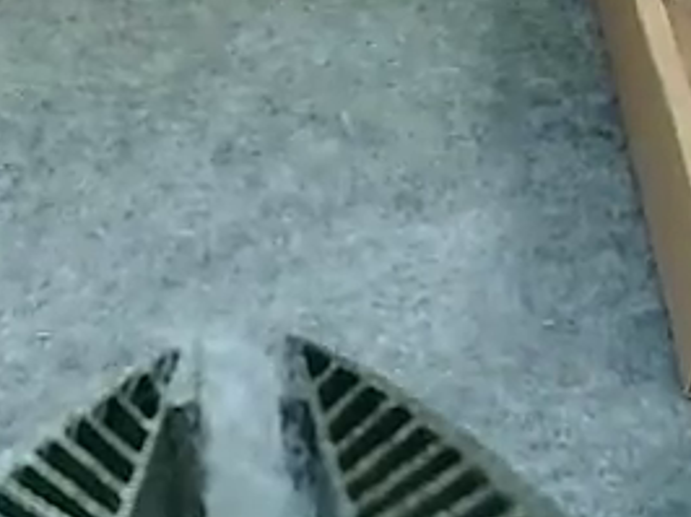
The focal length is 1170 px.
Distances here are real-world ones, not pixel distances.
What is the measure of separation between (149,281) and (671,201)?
0.373 ft

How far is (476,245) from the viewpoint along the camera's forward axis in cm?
26.6

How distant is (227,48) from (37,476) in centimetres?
21.3

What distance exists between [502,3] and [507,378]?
11.1 centimetres

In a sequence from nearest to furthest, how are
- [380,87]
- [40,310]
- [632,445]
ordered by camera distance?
[632,445], [40,310], [380,87]

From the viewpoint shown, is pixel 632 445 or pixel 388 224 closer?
pixel 632 445

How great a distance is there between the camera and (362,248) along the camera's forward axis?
0.27 metres

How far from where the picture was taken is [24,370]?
0.25 metres

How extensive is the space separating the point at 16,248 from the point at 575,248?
12.8cm

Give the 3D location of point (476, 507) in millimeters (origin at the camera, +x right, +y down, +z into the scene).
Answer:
(11, 22, 105)

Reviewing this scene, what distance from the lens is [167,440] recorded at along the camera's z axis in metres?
0.12

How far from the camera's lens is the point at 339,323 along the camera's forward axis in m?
0.26

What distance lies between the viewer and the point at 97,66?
307 mm

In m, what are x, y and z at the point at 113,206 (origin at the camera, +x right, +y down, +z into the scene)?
(-0.056, -0.012, 0.278)

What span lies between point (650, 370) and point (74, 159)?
0.14m

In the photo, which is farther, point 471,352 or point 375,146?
point 375,146

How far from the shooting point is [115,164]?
0.29 metres

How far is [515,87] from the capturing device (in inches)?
11.54

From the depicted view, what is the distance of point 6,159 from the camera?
28.9 centimetres

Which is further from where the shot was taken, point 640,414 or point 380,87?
point 380,87

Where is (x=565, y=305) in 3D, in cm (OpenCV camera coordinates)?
(4.7, 1.0, 25.6)

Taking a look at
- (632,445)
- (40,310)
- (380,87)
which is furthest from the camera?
(380,87)

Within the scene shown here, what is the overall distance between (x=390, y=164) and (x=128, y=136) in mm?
67
